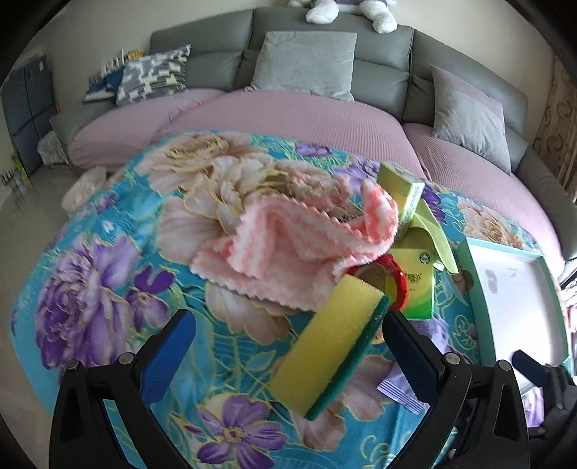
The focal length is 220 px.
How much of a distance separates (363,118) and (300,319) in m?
0.604

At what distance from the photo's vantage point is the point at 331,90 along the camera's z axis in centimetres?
64.1

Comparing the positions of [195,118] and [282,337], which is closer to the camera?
[282,337]

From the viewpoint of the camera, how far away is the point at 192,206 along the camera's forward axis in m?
0.270

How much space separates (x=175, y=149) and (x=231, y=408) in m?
0.431

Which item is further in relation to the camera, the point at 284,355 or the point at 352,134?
the point at 352,134

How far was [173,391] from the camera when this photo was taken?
14.2 cm

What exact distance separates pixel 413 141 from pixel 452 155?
6.41 inches

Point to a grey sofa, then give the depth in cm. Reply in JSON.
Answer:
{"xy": [380, 79], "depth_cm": 67.1}

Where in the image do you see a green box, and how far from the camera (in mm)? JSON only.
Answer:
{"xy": [403, 194], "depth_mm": 170}

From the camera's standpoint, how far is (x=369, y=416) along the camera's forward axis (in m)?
0.140

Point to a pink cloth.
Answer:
(288, 237)

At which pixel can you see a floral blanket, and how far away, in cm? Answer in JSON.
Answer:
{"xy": [108, 252], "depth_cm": 21.9}

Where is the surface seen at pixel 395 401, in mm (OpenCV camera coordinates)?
(98, 138, 147)

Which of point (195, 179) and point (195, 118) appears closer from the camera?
point (195, 179)

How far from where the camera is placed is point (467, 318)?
19.5 centimetres

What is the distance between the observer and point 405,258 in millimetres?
178

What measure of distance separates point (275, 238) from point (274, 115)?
434 millimetres

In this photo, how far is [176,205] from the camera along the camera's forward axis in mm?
268

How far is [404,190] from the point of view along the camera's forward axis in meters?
0.168

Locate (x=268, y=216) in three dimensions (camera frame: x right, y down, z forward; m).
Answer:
(-0.018, -0.031, 0.208)

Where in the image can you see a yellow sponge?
[328,335]
